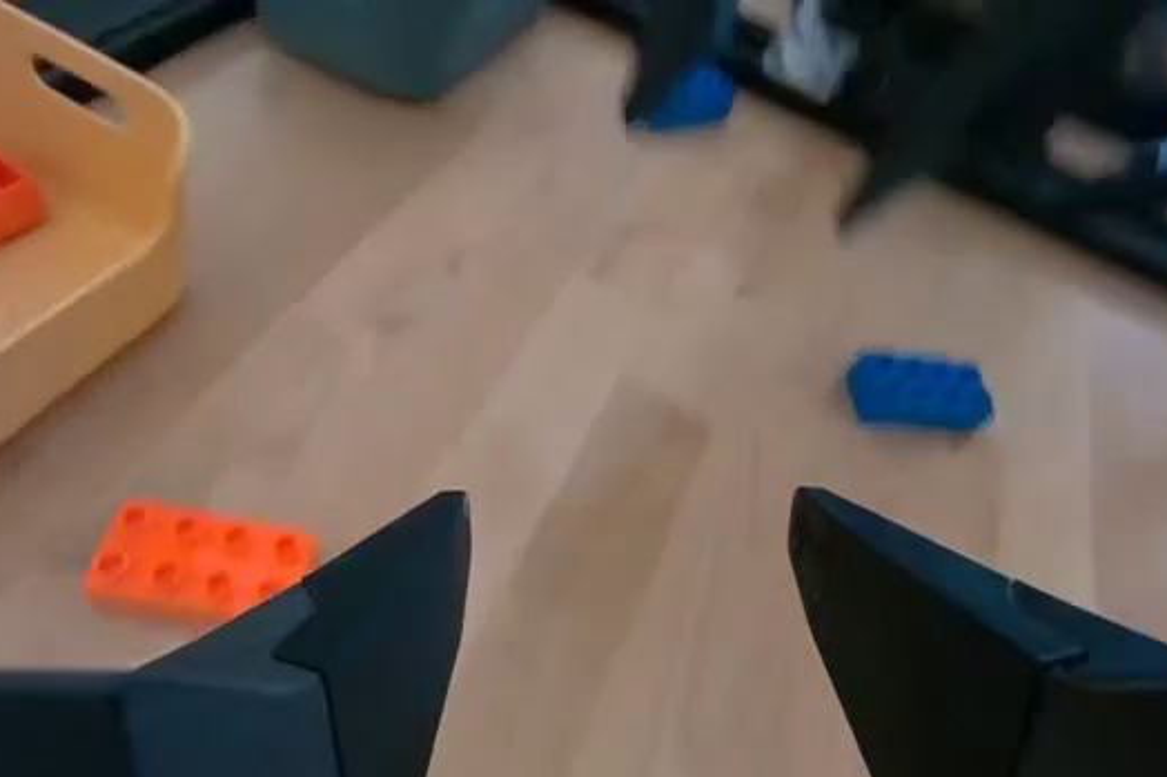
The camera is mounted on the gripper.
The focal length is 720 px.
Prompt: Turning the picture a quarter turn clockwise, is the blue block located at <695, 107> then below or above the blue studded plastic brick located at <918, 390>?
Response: Above.

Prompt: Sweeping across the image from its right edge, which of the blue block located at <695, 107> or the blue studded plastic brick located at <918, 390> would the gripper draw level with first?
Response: The blue studded plastic brick.

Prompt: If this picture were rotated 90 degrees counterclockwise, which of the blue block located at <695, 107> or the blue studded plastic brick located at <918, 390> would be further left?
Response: The blue block.

